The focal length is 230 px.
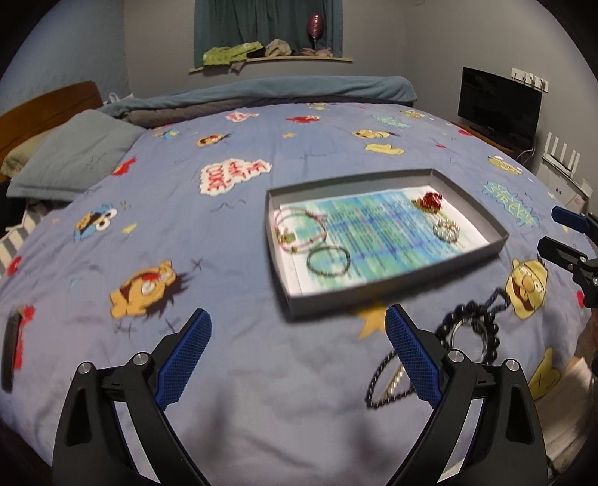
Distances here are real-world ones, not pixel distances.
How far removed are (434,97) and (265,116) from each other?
5.908 feet

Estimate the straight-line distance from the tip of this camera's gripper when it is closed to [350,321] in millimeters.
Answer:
86

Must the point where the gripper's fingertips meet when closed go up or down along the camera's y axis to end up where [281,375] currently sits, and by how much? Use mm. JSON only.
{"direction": "down", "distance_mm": 69}

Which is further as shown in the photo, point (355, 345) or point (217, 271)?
point (217, 271)

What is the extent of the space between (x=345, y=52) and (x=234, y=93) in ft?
5.34

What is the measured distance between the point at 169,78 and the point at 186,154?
190.6cm

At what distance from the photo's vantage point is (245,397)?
0.15 m

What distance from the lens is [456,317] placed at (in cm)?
18.0

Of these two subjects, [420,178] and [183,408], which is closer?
[183,408]

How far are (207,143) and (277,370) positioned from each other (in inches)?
26.02

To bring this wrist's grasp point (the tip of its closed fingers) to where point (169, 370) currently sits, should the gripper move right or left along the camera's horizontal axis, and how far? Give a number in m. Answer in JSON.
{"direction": "left", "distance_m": 0.046}

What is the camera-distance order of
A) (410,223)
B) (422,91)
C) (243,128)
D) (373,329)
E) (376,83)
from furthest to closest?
(422,91) → (376,83) → (243,128) → (410,223) → (373,329)

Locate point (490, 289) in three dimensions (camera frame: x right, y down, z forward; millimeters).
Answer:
(226, 50, 199)

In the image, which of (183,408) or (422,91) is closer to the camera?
(183,408)

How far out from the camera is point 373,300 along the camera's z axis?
206mm

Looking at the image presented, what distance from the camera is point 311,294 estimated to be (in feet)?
0.59

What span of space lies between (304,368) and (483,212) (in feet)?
1.02

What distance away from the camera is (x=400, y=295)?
8.21 inches

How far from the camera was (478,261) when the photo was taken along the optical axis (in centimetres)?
22.0

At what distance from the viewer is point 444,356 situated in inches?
2.59

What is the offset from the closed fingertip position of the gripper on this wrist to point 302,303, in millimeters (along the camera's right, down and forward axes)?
(3, 11, 54)

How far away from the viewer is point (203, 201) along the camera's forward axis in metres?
0.36

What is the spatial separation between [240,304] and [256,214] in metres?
0.15

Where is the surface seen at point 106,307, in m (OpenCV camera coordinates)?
(-0.228, 0.071, 0.194)

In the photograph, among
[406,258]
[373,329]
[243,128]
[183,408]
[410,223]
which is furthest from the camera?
[243,128]

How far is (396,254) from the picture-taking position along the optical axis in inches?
9.86

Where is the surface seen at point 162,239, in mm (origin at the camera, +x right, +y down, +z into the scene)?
(-200, -11, 295)
